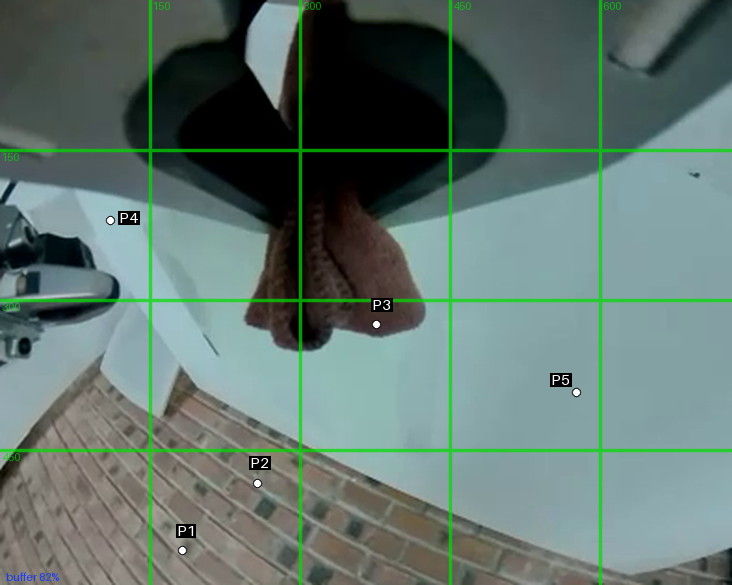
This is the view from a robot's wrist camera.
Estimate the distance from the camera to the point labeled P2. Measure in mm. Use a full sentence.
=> In this image, the depth of the point labeled P2 is roughly 504 millimeters.
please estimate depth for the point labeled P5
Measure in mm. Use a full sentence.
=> Measured from the camera, the point labeled P5 is 202 millimeters away.
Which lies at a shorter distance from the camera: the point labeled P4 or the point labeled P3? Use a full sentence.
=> Of the point labeled P3 and the point labeled P4, the one nearer the lens is the point labeled P3.
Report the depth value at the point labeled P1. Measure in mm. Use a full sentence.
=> The distance between the lens and the point labeled P1 is 354 millimeters.
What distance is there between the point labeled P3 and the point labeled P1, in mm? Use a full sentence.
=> From the point labeled P3 to the point labeled P1 it is 703 millimeters.
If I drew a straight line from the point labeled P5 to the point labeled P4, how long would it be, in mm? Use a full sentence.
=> Going straight from the point labeled P5 to the point labeled P4 covers 659 millimeters.
